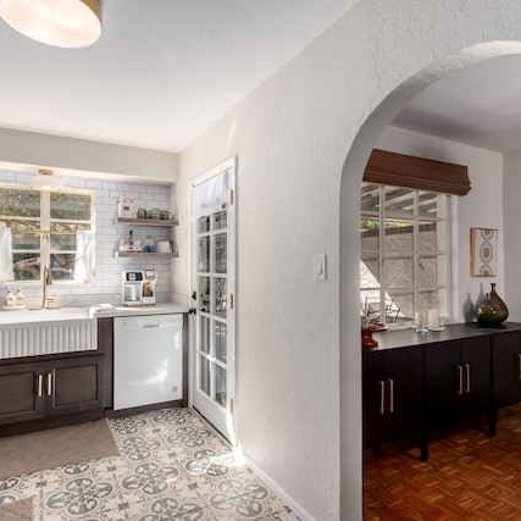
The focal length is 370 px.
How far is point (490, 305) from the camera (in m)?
3.242
